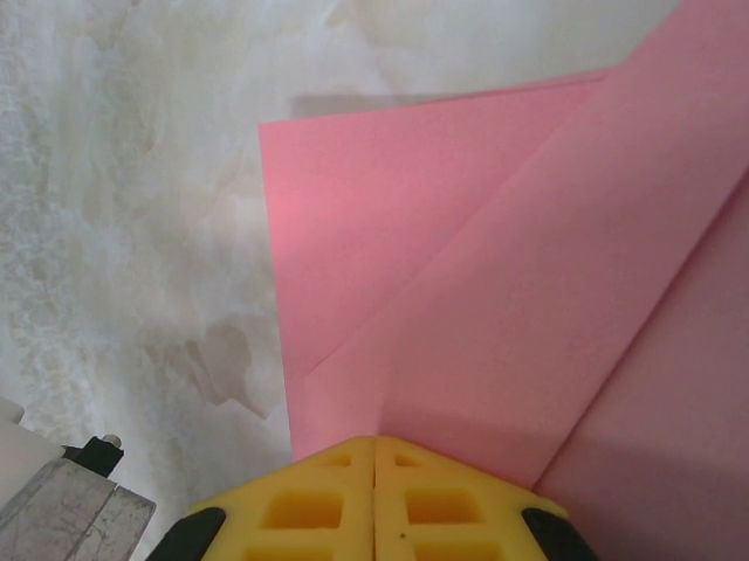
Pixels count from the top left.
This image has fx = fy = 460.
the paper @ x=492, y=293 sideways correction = 1.8 centimetres to the right
